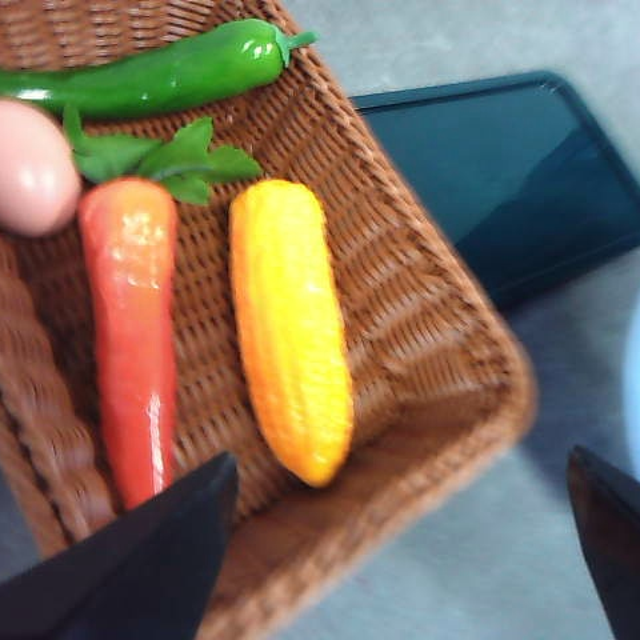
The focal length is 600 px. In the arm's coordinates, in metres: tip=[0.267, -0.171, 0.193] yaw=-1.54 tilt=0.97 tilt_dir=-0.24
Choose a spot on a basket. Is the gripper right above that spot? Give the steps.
Basket: pixel (428, 352)
Going straight down, the gripper lands at: (299, 561)
Error right in the picture ≈ 0.060 m
Error up in the picture ≈ 0.104 m
Picture right, in the arm's axes = (cos(yaw), sin(yaw)) = (cos(-1.54), sin(-1.54)) = (0.031, -1.000)
Picture up, in the arm's axes = (-sin(yaw), cos(yaw)) = (1.000, 0.031)
Move = error right · picture right + error up · picture up = 0.060 · (0.031, -1.000) + 0.104 · (1.000, 0.031) = (0.106, -0.057) m
Goal = tip + move = (0.267, -0.171) + (0.106, -0.057) = (0.373, -0.228) m
Length of the move = √(0.106² + (-0.057)²) = 0.120 m
Lined up (within 0.02 m)? 0.120 ≥ 0.02, so no
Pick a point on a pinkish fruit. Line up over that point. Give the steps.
Pinkish fruit: pixel (20, 163)
Going straight down, the gripper lands at: (299, 561)
Error right in the picture ≈ -0.126 m
Error up in the picture ≈ 0.145 m
Picture right, in the arm's axes = (cos(yaw), sin(yaw)) = (cos(-1.54), sin(-1.54)) = (0.031, -1.000)
Picture up, in the arm's axes = (-sin(yaw), cos(yaw)) = (1.000, 0.031)
Move = error right · picture right + error up · picture up = -0.126 · (0.031, -1.000) + 0.145 · (1.000, 0.031) = (0.141, 0.130) m
Goal = tip + move = (0.267, -0.171) + (0.141, 0.130) = (0.408, -0.041) m
Length of the move = √(0.141² + 0.130²) = 0.192 m
Already lined up (within 0.02 m)? 0.192 ≥ 0.02, so no
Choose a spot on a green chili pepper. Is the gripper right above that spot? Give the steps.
Green chili pepper: pixel (156, 80)
Going straight down, the gripper lands at: (299, 561)
Error right in the picture ≈ -0.088 m
Error up in the picture ≈ 0.217 m
Picture right, in the arm's axes = (cos(yaw), sin(yaw)) = (cos(-1.54), sin(-1.54)) = (0.031, -1.000)
Picture up, in the arm's axes = (-sin(yaw), cos(yaw)) = (1.000, 0.031)
Move = error right · picture right + error up · picture up = -0.088 · (0.031, -1.000) + 0.217 · (1.000, 0.031) = (0.214, 0.095) m
Goal = tip + move = (0.267, -0.171) + (0.214, 0.095) = (0.481, -0.076) m
Length of the move = √(0.214² + 0.095²) = 0.234 m
Lined up (within 0.02 m)? 0.234 ≥ 0.02, so no
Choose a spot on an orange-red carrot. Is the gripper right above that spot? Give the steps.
Orange-red carrot: pixel (132, 335)
Going straight down, the gripper lands at: (299, 561)
Error right in the picture ≈ -0.070 m
Error up in the picture ≈ 0.083 m
Picture right, in the arm's axes = (cos(yaw), sin(yaw)) = (cos(-1.54), sin(-1.54)) = (0.031, -1.000)
Picture up, in the arm's axes = (-sin(yaw), cos(yaw)) = (1.000, 0.031)
Move = error right · picture right + error up · picture up = -0.070 · (0.031, -1.000) + 0.083 · (1.000, 0.031) = (0.081, 0.073) m
Goal = tip + move = (0.267, -0.171) + (0.081, 0.073) = (0.348, -0.098) m
Length of the move = √(0.081² + 0.073²) = 0.109 m
Lined up (within 0.02 m)? 0.109 ≥ 0.02, so no
